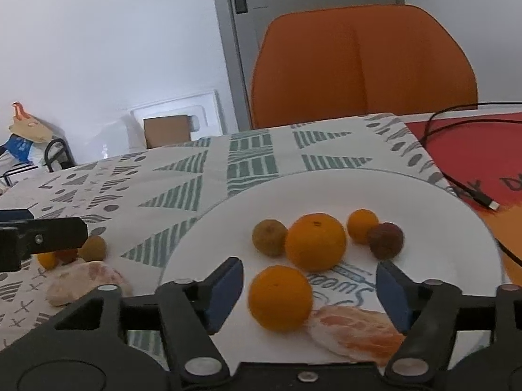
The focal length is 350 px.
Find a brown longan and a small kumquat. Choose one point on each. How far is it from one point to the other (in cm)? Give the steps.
Brown longan: pixel (269, 239), depth ≈ 24.3 cm
Small kumquat: pixel (362, 226), depth ≈ 24.4 cm
Gap across the image ≈ 6.5 cm
Depth gap = 24.4 - 24.3 = 0.1 cm
Straight-line distance = sqrt(gap across the image^2 + depth gap^2) = sqrt(6.5^2 + 0.1^2) = 6.5 cm
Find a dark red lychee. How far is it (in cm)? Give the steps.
Position in the image: (386, 241)
Edges: (370, 251), (402, 230)
Apparent span = sqrt((402 - 370)^2 + (251 - 230)^2) = 38 px
Physical span ≈ 2.5 cm
Distance from the camera = focal length * physical span / apparent span = 350 * 2.5 / 38 = 23.0 cm
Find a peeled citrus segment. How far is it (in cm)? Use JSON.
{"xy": [354, 329], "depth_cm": 16.7}
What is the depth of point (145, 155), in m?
0.48
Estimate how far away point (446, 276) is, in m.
0.20
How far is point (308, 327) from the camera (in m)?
0.18
